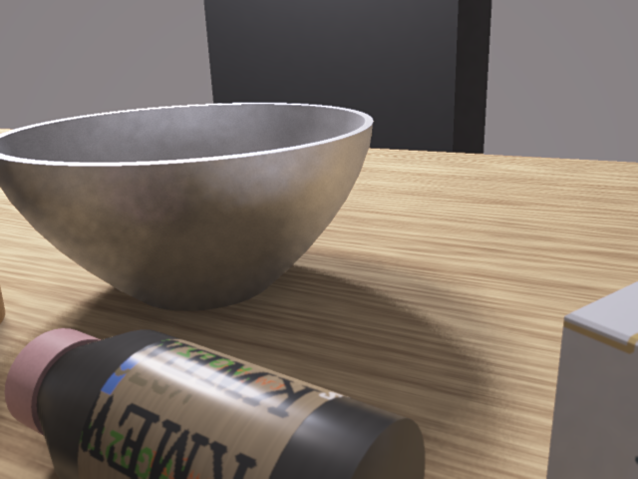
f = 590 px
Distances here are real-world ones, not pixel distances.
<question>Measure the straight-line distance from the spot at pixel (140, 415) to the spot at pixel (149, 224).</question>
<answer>~9.3 cm</answer>
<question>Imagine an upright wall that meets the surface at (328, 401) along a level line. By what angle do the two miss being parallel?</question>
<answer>~75 degrees</answer>
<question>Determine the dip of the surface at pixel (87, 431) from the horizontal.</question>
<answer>~61 degrees</answer>
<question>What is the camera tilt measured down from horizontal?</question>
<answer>~19 degrees</answer>
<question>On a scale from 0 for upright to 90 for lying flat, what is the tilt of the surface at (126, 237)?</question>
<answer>~28 degrees</answer>
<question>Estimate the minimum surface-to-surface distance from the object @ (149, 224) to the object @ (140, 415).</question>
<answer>~4.2 cm</answer>
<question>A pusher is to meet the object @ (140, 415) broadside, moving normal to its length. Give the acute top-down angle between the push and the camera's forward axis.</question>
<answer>~34 degrees</answer>
